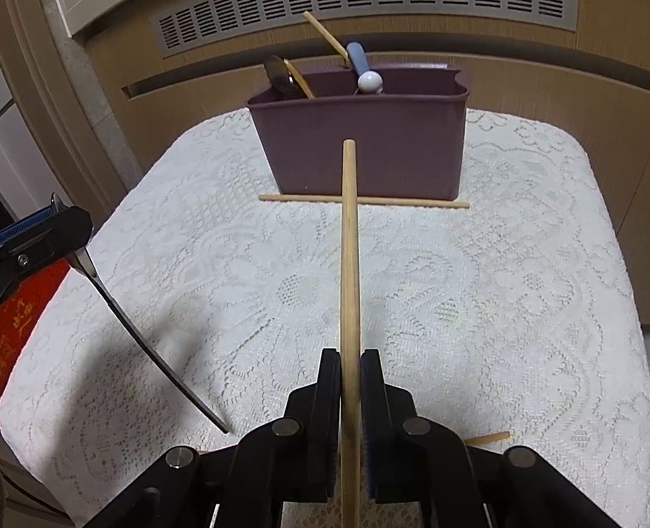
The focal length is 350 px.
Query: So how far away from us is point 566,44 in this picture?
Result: Somewhere near 10.6 inches.
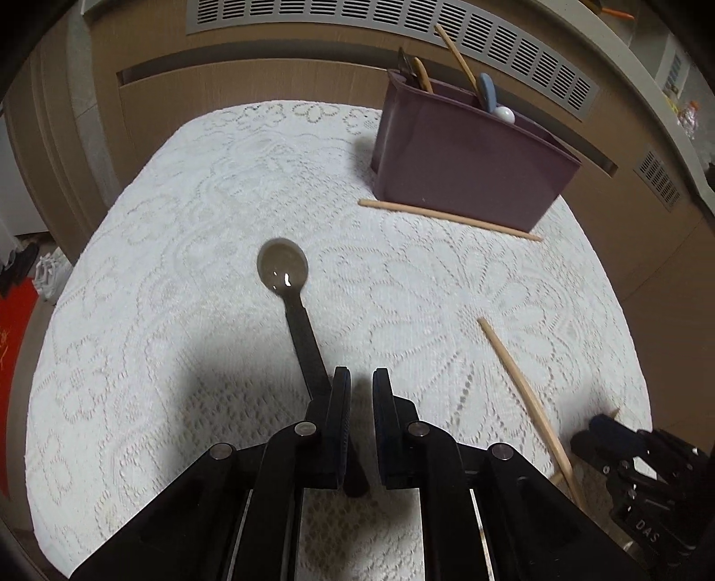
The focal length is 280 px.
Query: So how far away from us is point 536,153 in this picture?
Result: Somewhere near 6.5 inches.
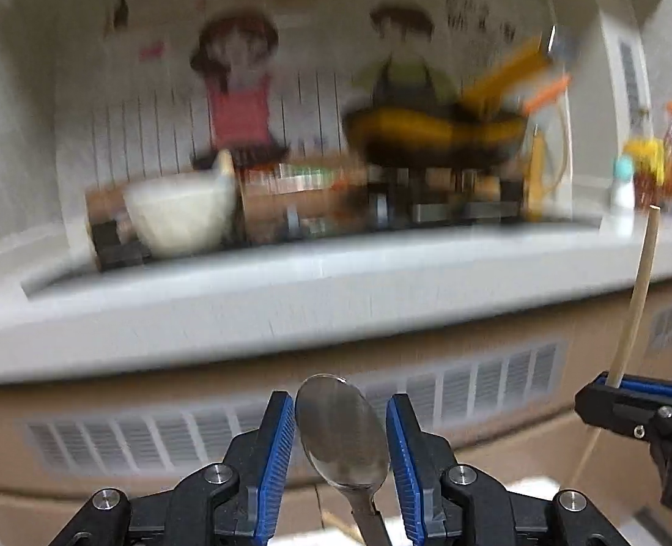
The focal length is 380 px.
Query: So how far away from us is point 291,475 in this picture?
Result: Somewhere near 12.7 inches.
